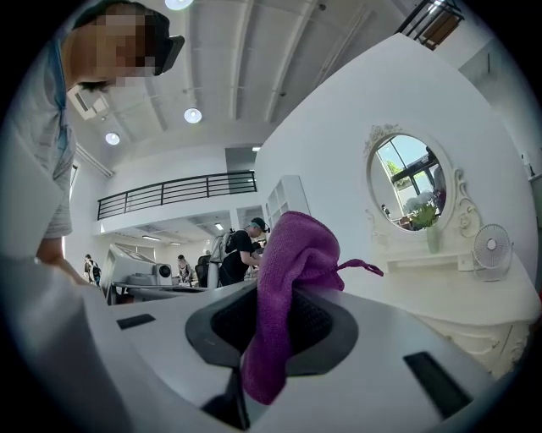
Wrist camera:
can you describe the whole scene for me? it's a bright, white, high-ceilinged room seen through a fisheye lens, with a purple cloth up close in the middle. on the right there's an ornate white vanity with a mirror, a plant in a vase and a little fan. a person with a blurred face leans in on the left, and more people are busy in the background under a balcony with a black railing.
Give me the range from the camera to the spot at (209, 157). 4.0 meters
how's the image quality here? it's well lit and fairly clear, but there's strong fisheye distortion with dark corners, and one face is pixelated.
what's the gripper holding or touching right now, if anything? it looks like it has a fuzzy purple cloth with a small loop, draped over its black part.
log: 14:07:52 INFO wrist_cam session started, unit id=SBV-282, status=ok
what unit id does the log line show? SBV-282
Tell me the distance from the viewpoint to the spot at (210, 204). 3.5 meters
